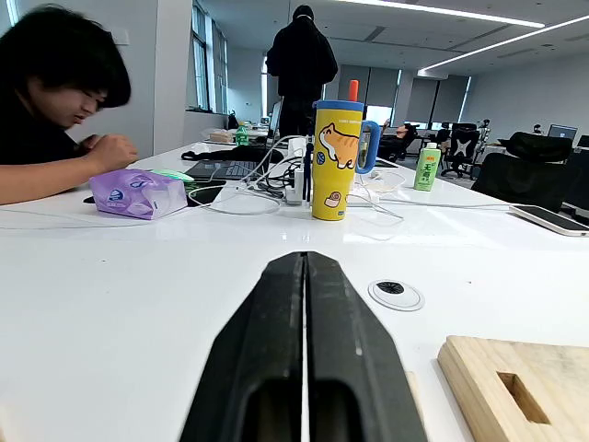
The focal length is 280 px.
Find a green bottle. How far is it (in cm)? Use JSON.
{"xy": [428, 163], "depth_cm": 85.0}
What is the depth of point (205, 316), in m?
0.254
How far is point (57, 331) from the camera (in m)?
0.224
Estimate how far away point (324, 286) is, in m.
0.073
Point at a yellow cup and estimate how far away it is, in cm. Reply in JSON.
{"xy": [340, 124], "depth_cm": 47.5}
